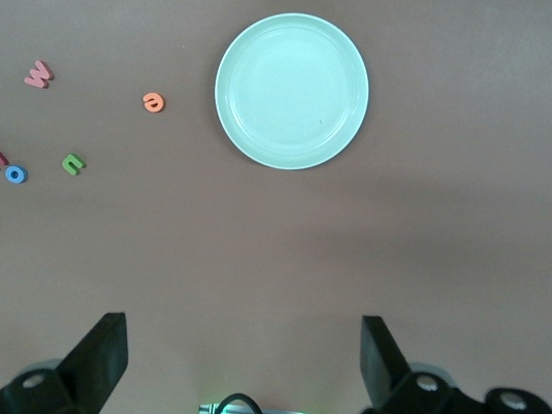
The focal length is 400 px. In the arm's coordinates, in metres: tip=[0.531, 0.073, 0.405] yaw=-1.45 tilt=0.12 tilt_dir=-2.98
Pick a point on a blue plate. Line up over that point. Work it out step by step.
Blue plate: pixel (290, 90)
Where the gripper would land: (261, 155)
Error right in the picture ~ 0.040 m
Error up in the picture ~ 0.086 m
Picture right, in the arm's axes = (cos(yaw), sin(yaw)) = (cos(-1.45), sin(-1.45)) = (0.121, -0.993)
Picture up, in the arm's axes = (-sin(yaw), cos(yaw)) = (0.993, 0.121)
Move = error right * picture right + error up * picture up = 0.040 * (0.121, -0.993) + 0.086 * (0.993, 0.121) = (0.090, -0.029) m
New position = tip + move = (0.531, 0.073) + (0.090, -0.029) = (0.621, 0.044) m
Distance to move = sqrt(0.090**2 + (-0.029)**2) = 0.095 m
Lined up before moving (within 0.02 m)? 0.095 >= 0.02, so no
